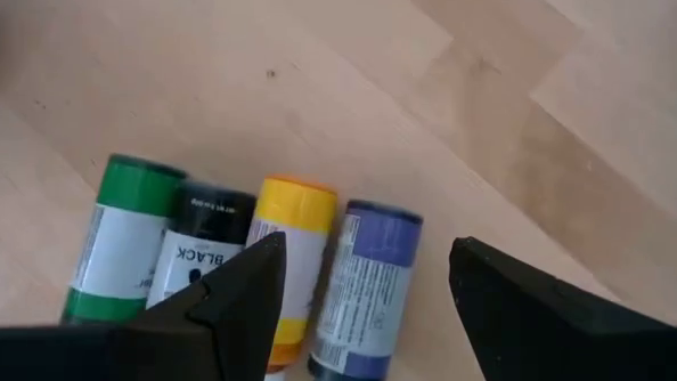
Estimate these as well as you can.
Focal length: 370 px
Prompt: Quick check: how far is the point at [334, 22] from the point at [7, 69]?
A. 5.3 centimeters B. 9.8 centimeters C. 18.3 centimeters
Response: C.

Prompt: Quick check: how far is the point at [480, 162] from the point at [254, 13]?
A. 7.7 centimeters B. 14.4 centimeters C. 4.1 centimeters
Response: B.

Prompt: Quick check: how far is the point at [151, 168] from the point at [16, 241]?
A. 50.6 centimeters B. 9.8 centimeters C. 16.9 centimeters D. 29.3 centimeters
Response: B.

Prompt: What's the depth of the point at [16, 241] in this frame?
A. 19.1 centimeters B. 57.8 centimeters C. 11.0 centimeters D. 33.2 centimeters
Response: A.

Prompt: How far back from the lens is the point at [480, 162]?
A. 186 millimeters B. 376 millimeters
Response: A.

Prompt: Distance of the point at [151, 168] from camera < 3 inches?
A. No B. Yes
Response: A.

